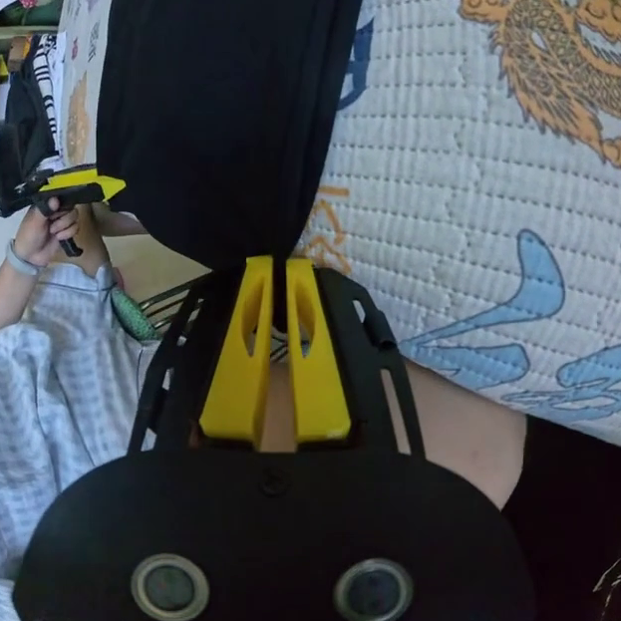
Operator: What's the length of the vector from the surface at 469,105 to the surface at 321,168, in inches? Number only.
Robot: 2.4
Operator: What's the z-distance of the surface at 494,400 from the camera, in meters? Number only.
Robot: 0.112
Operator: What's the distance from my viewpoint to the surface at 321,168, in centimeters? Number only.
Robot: 10.2
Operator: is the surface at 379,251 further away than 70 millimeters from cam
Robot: Yes.
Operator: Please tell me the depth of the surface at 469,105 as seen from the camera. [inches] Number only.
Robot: 2.6
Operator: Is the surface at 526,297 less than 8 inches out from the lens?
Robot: Yes.
